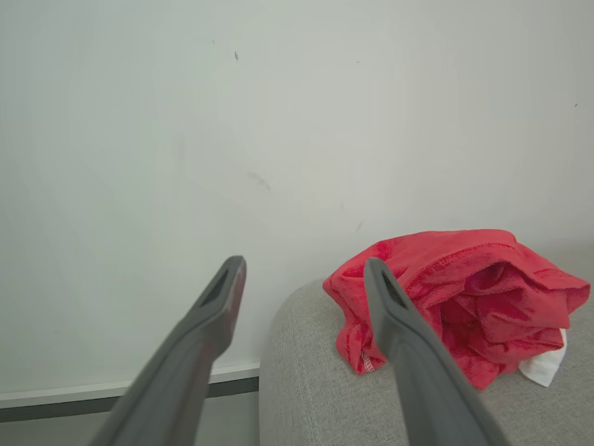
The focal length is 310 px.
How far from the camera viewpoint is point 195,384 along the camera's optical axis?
6.6cm

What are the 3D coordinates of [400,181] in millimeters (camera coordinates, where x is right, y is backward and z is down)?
(168, -495, -69)

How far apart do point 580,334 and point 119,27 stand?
57.4 cm

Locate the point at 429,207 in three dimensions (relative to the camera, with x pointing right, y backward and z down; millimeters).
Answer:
(230, -520, -27)

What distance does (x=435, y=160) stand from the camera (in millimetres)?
491

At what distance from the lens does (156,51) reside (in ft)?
1.263

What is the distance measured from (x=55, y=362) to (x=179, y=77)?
20.67 inches

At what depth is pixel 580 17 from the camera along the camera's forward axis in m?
0.436

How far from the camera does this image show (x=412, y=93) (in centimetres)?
44.8

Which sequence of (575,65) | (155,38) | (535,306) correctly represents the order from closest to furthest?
1. (535,306)
2. (155,38)
3. (575,65)

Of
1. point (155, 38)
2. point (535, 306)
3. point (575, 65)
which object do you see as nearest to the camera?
point (535, 306)

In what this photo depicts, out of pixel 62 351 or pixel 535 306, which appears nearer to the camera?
pixel 535 306

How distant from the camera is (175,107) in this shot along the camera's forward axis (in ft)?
1.341

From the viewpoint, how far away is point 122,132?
409 millimetres

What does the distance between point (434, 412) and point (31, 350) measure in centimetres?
67.9

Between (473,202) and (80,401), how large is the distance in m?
0.821

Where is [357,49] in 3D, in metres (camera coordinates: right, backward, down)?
(0.080, -0.417, -0.233)

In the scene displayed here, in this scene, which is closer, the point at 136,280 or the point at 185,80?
the point at 185,80

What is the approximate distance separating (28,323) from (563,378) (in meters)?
0.698

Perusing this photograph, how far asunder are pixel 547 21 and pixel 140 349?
84.7 cm

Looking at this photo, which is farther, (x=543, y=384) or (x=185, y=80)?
(x=185, y=80)

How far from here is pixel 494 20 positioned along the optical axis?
0.424 meters

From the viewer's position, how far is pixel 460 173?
0.504 m
